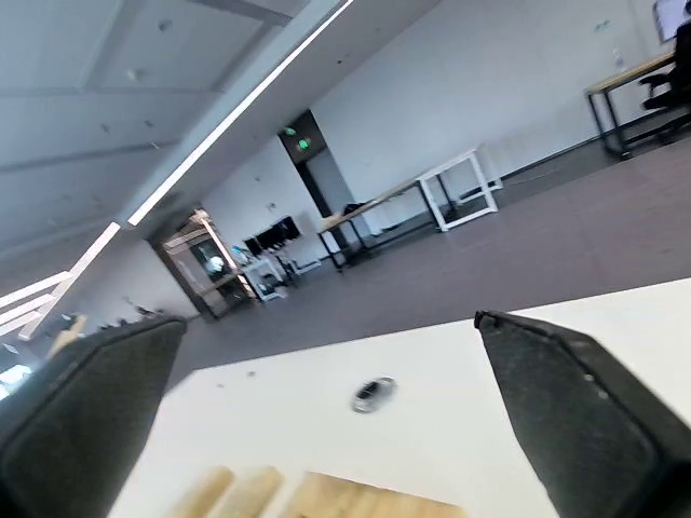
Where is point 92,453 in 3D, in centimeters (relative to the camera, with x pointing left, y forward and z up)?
(4.6, 6.0, -3.2)

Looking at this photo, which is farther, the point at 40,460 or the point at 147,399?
the point at 147,399

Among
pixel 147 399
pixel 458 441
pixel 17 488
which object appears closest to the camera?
pixel 17 488

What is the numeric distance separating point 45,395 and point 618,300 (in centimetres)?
42.7

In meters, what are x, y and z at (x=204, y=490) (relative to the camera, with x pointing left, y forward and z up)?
(0.141, 0.337, -0.214)

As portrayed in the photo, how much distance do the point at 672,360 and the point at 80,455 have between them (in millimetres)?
340

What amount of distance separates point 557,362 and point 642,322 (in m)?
0.31

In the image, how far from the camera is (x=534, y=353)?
0.07 metres

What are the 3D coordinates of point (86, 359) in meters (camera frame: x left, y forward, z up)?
(0.048, 0.062, -0.014)

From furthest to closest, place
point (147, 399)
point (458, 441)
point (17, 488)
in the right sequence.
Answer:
point (458, 441), point (147, 399), point (17, 488)

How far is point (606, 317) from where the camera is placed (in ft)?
1.04

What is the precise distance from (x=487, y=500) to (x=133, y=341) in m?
0.24

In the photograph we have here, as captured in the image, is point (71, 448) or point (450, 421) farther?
point (450, 421)

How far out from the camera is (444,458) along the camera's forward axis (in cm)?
25.8

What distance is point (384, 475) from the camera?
26.7cm

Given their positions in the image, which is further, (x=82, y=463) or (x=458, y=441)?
(x=458, y=441)

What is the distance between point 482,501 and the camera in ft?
0.71

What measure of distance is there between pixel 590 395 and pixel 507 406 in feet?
0.10

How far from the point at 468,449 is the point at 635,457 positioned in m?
0.24

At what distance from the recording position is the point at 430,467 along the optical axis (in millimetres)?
255

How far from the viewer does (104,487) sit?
63 millimetres

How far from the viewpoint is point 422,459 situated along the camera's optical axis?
0.27 meters

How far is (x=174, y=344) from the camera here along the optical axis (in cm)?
9.0
